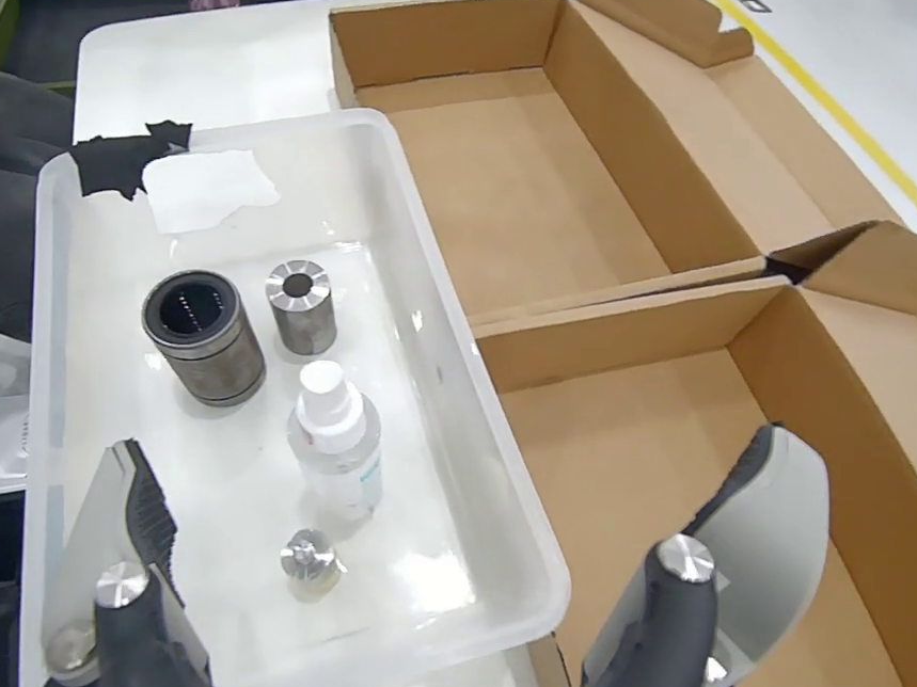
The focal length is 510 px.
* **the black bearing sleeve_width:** 1.9 inches
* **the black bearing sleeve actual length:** 3.2 inches
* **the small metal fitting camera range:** 10.1 inches
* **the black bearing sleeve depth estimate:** 10.4 inches
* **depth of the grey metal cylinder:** 11.7 inches
